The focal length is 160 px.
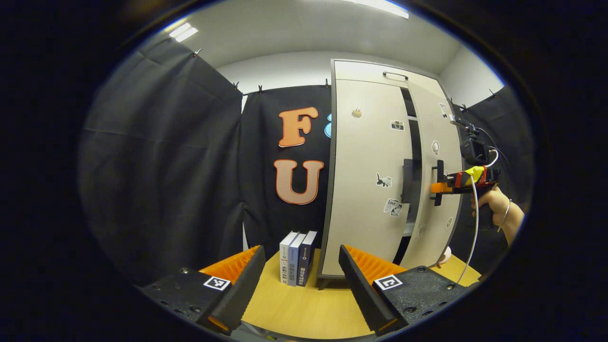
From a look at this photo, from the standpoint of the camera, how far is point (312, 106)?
1.114m

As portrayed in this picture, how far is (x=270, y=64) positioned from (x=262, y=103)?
0.880 metres

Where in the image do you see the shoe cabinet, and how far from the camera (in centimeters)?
[365, 190], 45.8 centimeters

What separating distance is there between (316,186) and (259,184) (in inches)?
18.78

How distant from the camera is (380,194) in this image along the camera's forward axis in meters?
0.445

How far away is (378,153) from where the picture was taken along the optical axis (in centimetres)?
45.5

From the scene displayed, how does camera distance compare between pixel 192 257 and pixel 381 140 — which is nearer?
pixel 381 140

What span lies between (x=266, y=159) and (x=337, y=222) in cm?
87.4

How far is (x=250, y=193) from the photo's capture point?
118.7cm

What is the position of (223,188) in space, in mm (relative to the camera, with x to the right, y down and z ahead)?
(-593, 129, 1008)

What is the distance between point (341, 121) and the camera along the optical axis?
1.608 feet

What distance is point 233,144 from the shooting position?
1.151 metres

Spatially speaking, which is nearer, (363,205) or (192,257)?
(363,205)

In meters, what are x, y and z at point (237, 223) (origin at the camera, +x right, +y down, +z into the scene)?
(-0.536, 0.461, 1.091)

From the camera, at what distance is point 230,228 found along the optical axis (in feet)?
3.344

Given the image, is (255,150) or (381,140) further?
(255,150)

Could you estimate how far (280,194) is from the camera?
114.9 centimetres

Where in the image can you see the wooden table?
[304,304]

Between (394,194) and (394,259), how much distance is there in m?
0.300
